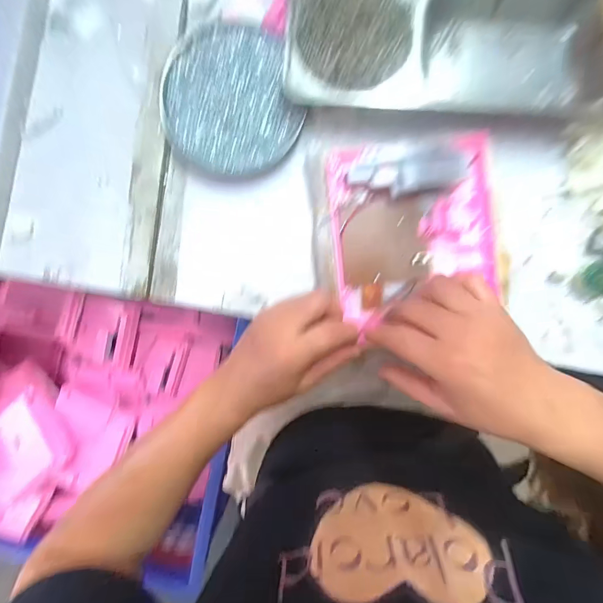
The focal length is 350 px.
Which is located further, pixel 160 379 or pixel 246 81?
pixel 160 379

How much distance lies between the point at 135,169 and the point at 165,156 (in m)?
0.03

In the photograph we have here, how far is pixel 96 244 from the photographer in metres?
0.35

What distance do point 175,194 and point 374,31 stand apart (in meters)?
0.23

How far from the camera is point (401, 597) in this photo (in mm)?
178

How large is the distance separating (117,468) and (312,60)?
396 millimetres

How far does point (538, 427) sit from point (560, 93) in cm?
29.6

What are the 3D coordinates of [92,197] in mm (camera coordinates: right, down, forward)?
(-211, -105, 350)

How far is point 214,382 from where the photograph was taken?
0.979 ft

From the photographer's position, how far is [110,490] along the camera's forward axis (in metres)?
0.30

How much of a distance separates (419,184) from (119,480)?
35.3 centimetres

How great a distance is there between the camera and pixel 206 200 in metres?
0.35

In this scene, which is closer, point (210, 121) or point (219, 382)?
point (219, 382)

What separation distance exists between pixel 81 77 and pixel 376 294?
0.36m

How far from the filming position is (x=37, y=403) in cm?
54.6

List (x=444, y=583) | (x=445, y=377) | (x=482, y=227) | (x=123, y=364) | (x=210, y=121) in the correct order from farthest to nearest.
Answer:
(x=123, y=364) > (x=210, y=121) > (x=482, y=227) > (x=445, y=377) > (x=444, y=583)

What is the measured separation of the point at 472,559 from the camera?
19.5 centimetres

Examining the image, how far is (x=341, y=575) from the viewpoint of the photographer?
0.620 feet

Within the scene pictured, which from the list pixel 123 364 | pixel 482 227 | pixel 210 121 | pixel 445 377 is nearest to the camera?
pixel 445 377

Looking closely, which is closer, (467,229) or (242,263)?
(467,229)

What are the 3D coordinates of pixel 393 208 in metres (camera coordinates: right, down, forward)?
(0.080, -0.081, 0.301)

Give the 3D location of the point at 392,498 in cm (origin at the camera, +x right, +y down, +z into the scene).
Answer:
(6.3, 13.6, 24.0)

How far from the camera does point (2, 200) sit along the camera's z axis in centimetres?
35.1
